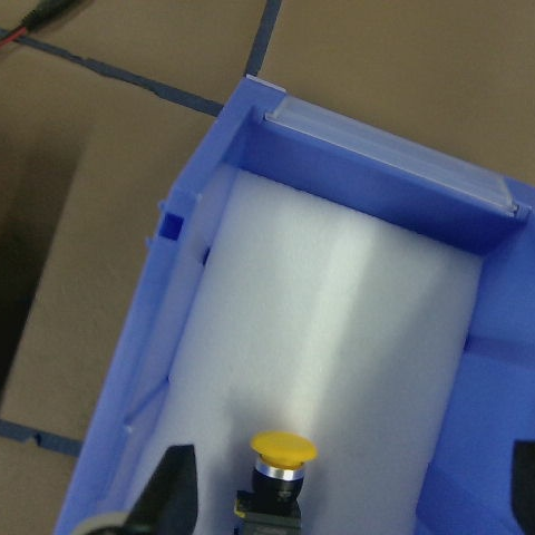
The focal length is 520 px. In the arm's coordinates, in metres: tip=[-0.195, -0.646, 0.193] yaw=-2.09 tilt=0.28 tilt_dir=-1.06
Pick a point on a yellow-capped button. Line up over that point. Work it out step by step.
Yellow-capped button: pixel (284, 450)
Going straight down, the gripper lands at: (295, 395)
Offset right in the picture ≈ -0.009 m
Offset up in the picture ≈ -0.026 m
Picture right, in the arm's axes = (cos(yaw), sin(yaw)) = (cos(-2.09), sin(-2.09)) = (-0.496, -0.868)
Picture up, in the arm's axes = (-sin(yaw), cos(yaw)) = (0.868, -0.496)
Move = offset right × picture right + offset up × picture up = -0.009 × (-0.496, -0.868) + (-0.026) × (0.868, -0.496) = (-0.018, 0.021) m
New position = tip + move = (-0.195, -0.646) + (-0.018, 0.021) = (-0.213, -0.625) m
Length of the move = √((-0.018)² + 0.021²) = 0.028 m
Lined up to begin with (within 0.02 m)? 0.028 ≥ 0.02, so no
